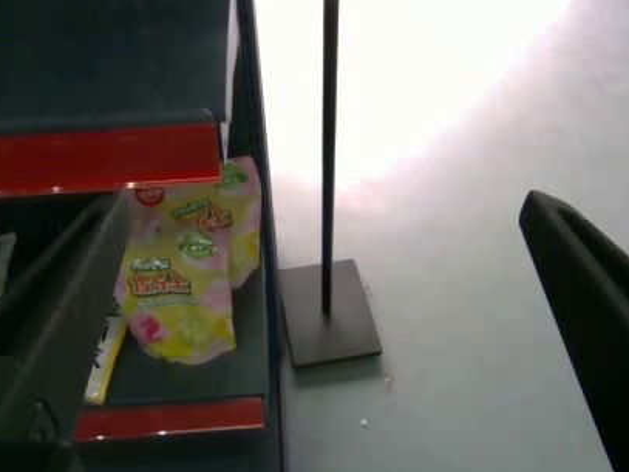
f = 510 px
How far from the point at (39, 161) is the yellow-green bag at pixel (178, 282) in mm? Roughly is fine. Tell me briefly.
About 280 mm, straight-line.
How much farther into the scene does the pole at pixel (329, 180) lie than the yellow-green bag at pixel (178, 282) in mm? Roughly is fine. Tell me briefly.
by 406 mm
Figure out whether the point at (512, 296) or the point at (308, 123) is nearer the camera. Tell me briefly.
The point at (512, 296).
What's the depth to the point at (302, 8) in mm? Roughly is fine. Tell me briefly.
2329 mm from the camera.
What depth does the camera see the point at (218, 249) at in mm? Roughly is fine. Tell me briefly.
It's roughly 557 mm from the lens.
What depth does the camera see the point at (252, 355) at in mm? Roughly is fine. Tell me briefly.
Approximately 670 mm.
